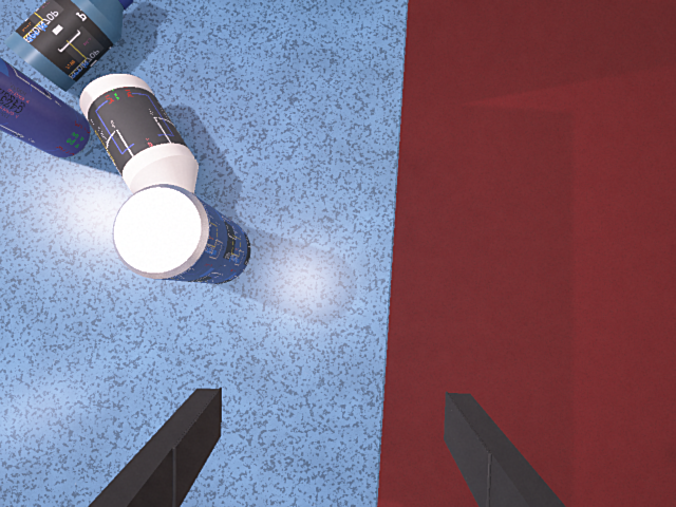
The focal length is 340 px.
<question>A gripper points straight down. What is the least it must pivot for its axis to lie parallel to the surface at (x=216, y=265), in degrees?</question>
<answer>0°</answer>
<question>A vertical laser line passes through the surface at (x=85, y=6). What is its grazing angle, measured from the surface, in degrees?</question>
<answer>55°</answer>
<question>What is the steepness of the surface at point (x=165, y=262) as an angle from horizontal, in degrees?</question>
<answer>0°</answer>
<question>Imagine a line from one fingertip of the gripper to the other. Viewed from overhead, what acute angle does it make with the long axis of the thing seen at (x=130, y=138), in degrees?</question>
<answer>55°</answer>
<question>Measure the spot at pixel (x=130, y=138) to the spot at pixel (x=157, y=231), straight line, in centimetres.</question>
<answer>12.3 cm</answer>
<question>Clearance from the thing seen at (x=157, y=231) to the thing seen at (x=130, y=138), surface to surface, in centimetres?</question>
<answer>0.5 cm</answer>
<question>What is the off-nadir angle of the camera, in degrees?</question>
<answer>7°</answer>
